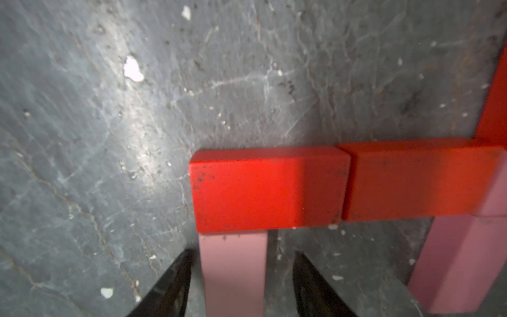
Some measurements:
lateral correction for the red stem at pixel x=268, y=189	0.9 centimetres right.
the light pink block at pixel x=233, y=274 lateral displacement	0.6 centimetres left.
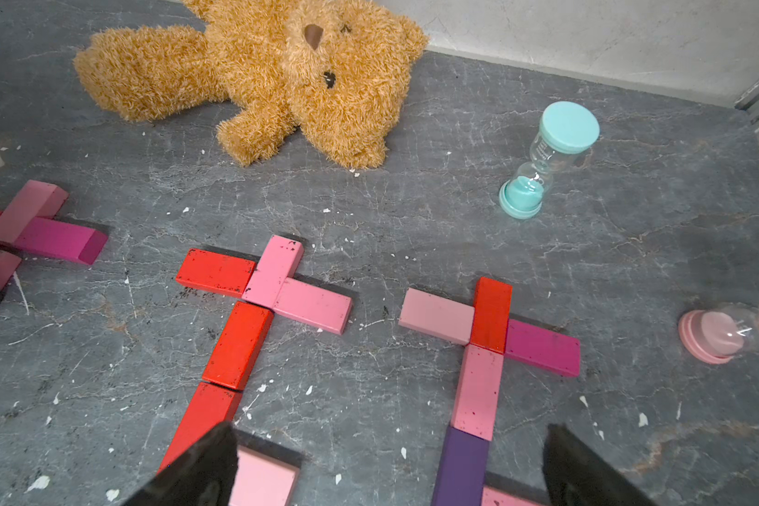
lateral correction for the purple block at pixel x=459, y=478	4.5 centimetres right.
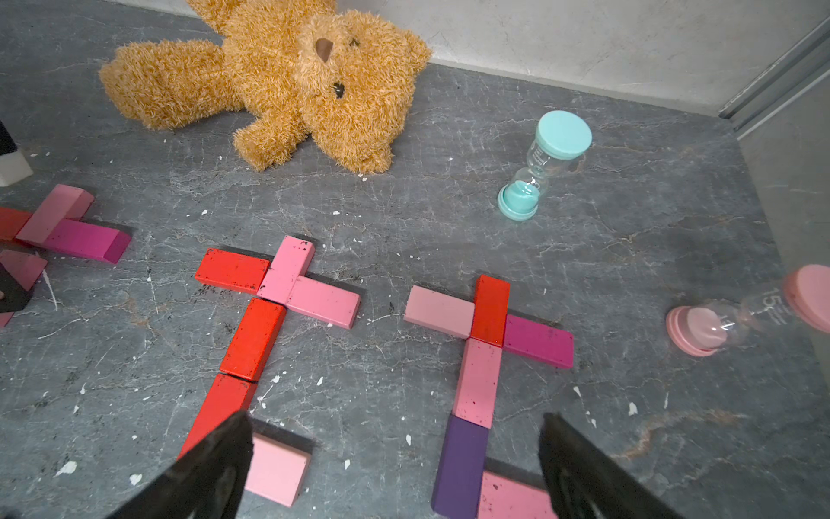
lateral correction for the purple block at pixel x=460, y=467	4.4 centimetres right.
